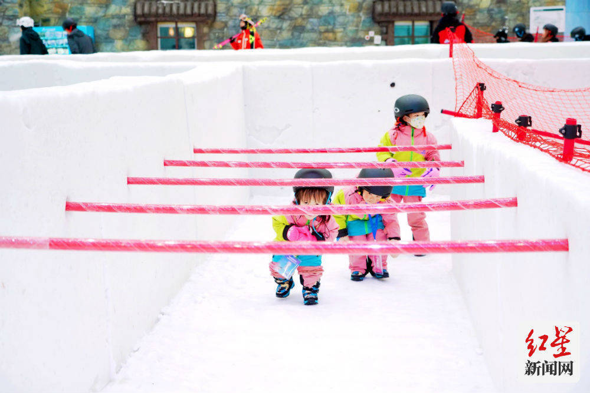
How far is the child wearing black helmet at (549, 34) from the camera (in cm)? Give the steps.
Edges: (550, 23), (550, 42)
True size ≈ 28.0 cm
Size in pixels = 42 - 23 = 19 px
Focal length ≈ 690 px
Distance = focal length · true size / size in pixels = 690 · 28.0 / 19 = 1016.8 cm
